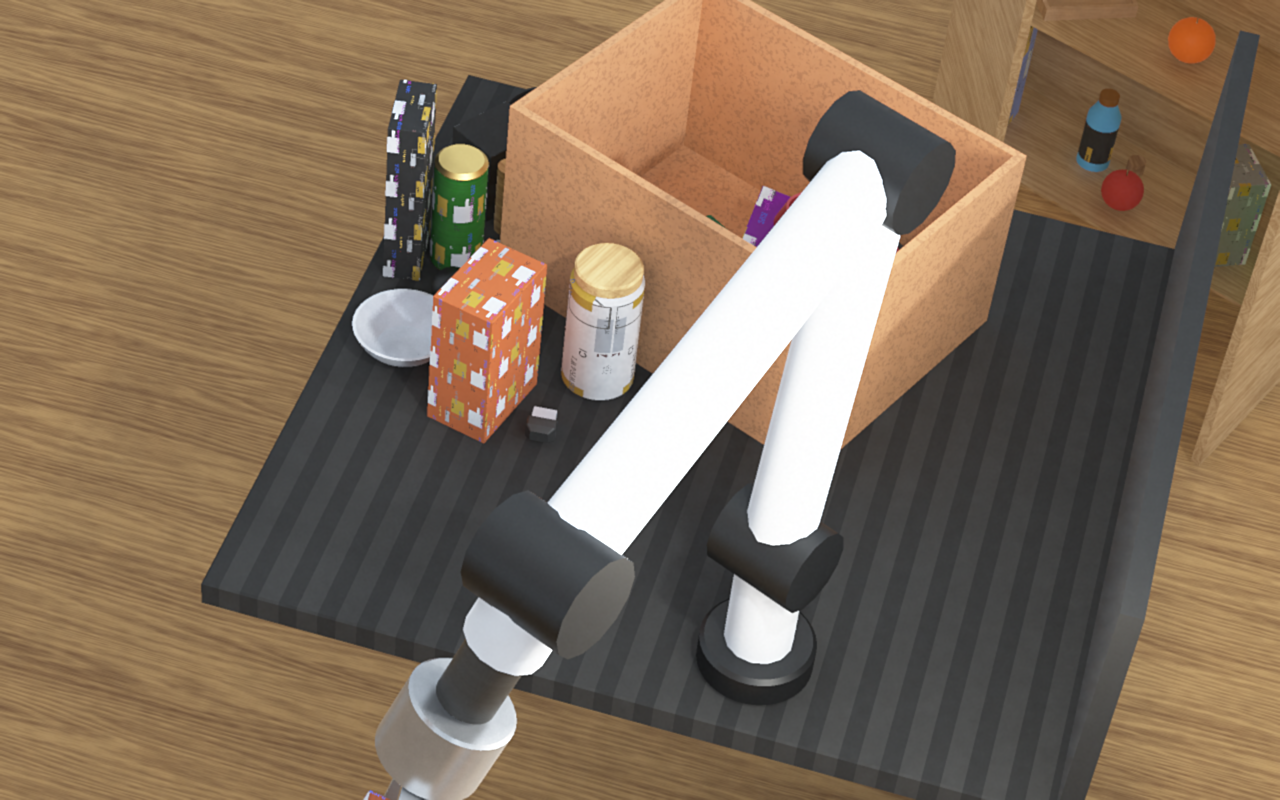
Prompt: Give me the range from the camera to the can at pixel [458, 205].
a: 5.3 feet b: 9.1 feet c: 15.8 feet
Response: b: 9.1 feet

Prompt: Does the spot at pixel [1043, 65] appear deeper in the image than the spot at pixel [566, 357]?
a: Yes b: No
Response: a: Yes

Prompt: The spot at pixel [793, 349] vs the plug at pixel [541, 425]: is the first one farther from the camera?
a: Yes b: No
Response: b: No

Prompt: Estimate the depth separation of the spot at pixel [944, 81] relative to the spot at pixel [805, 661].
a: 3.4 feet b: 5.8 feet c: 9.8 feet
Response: b: 5.8 feet

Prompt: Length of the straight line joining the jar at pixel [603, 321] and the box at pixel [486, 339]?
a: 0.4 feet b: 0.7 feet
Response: a: 0.4 feet

